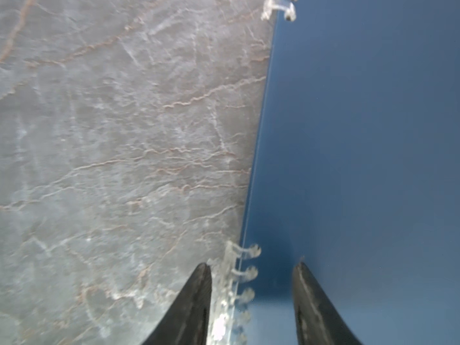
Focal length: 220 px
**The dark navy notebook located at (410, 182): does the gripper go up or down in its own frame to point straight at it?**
Up

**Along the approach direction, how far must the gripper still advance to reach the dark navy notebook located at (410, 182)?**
0.022 meters

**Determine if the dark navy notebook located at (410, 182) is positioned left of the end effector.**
No

